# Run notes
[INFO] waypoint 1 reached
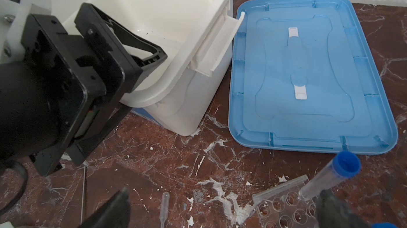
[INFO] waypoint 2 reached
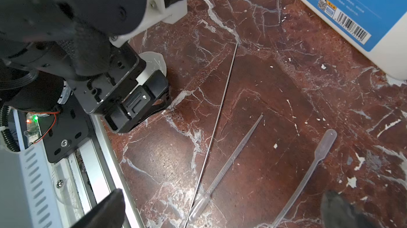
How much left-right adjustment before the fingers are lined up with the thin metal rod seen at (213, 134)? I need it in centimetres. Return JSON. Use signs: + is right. {"right_cm": -0.6}
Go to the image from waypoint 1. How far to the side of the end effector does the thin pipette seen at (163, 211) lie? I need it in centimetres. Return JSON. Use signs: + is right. {"right_cm": -8.1}
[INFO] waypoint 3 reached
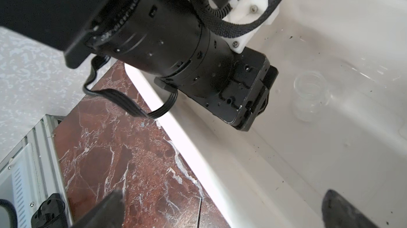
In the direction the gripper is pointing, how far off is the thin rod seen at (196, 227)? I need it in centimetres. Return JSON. {"value_cm": 10.8}
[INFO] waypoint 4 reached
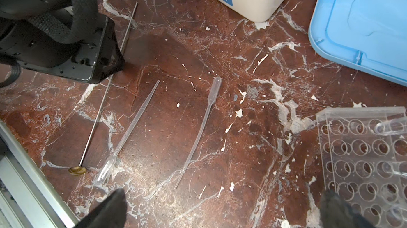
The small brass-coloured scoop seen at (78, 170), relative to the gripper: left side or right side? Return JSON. {"value": "left"}
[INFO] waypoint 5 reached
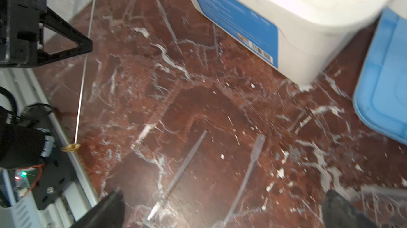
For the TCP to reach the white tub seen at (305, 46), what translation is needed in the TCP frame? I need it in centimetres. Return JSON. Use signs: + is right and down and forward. {"right_cm": 8.7, "down_cm": -3.2, "forward_cm": 13.0}
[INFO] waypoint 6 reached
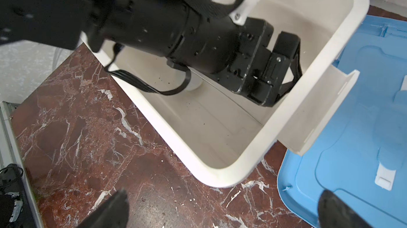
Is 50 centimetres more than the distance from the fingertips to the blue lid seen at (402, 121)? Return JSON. {"value": true}
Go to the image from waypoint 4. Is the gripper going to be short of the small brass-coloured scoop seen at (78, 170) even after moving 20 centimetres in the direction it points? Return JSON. {"value": false}
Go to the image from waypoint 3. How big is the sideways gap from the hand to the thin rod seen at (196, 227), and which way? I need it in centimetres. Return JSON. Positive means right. {"right_cm": -3.2}
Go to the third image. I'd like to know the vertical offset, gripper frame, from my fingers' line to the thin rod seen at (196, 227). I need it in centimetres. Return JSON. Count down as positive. {"down_cm": 21.5}
